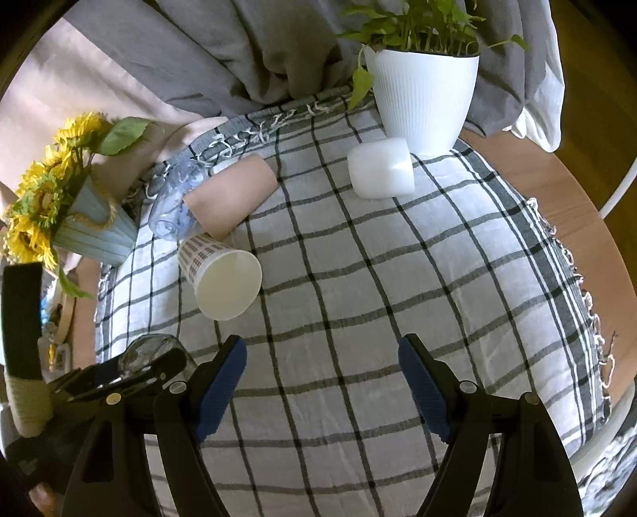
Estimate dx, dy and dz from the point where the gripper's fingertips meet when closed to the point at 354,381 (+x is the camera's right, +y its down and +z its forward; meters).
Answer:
(0.028, 0.061, 0.070)

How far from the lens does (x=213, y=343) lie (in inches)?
9.56

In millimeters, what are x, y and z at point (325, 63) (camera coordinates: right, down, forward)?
(7, -343, 294)

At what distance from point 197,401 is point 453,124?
0.353 metres

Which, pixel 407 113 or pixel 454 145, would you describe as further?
pixel 454 145

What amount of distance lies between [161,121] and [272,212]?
1.075 feet

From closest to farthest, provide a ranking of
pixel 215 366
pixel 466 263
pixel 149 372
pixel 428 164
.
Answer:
pixel 215 366
pixel 149 372
pixel 466 263
pixel 428 164

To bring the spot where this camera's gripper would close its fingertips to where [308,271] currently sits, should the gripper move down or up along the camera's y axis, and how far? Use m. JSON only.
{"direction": "up", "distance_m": 0.037}

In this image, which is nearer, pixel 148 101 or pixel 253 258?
pixel 253 258

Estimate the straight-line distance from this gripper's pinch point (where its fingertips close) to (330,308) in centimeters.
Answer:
10.4

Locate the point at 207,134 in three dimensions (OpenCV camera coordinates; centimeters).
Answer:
(-21.2, -25.6, 36.8)

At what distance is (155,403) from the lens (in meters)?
0.060

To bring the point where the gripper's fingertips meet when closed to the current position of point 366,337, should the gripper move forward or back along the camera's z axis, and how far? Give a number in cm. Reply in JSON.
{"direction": "forward", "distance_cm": 8.5}

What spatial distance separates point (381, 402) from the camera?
0.611 ft

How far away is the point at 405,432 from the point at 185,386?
0.185 metres

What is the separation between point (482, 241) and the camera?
0.221 m

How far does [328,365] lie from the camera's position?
21.0 centimetres

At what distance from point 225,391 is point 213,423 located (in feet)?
0.053

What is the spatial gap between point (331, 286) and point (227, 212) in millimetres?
147

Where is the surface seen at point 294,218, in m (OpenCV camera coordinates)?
(-0.032, -0.063, 0.289)

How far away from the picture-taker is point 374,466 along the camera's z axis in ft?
0.528

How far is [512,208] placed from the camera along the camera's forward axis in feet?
0.734

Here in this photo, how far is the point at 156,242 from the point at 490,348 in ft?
1.560

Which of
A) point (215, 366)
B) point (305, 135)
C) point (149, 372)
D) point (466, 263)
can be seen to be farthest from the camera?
point (305, 135)

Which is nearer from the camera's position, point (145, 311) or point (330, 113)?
point (145, 311)

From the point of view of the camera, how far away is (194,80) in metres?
0.258

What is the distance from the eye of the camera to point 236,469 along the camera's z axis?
18.0 cm
